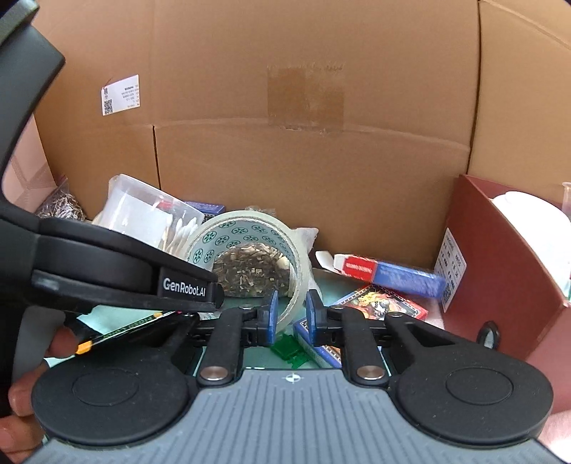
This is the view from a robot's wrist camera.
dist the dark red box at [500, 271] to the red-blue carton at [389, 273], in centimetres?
About 9.8 centimetres.
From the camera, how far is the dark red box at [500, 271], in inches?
Around 4.6 inches.
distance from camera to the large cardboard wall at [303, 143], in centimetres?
The large cardboard wall at [303, 143] sits about 23.9 centimetres away.
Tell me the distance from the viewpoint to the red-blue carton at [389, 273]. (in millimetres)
206 millimetres or so.
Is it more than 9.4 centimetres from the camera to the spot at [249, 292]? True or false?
True
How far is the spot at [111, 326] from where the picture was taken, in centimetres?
The spot at [111, 326] sits about 18.0 centimetres away.
